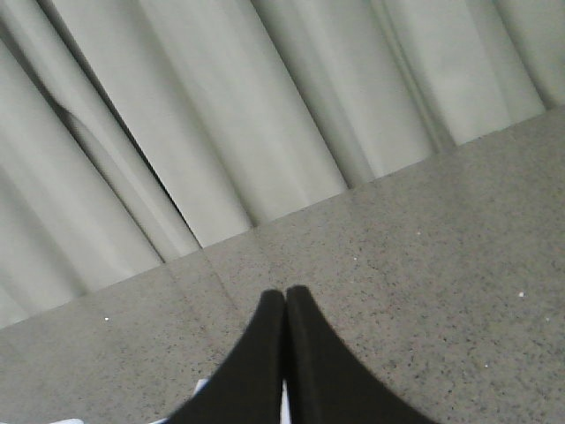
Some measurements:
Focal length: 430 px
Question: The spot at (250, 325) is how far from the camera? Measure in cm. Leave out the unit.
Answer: 9.3

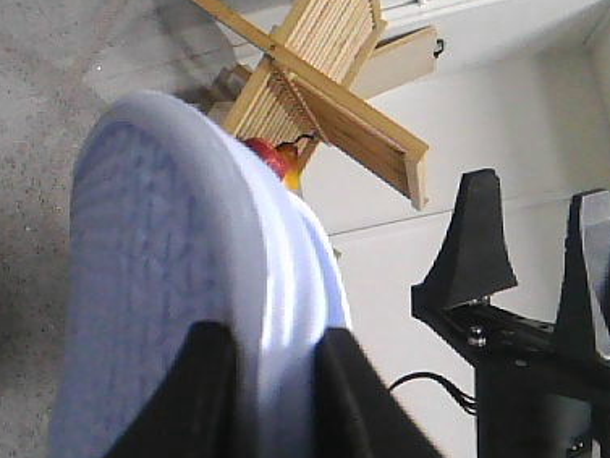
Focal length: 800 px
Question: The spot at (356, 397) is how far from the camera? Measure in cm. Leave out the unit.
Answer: 9.3

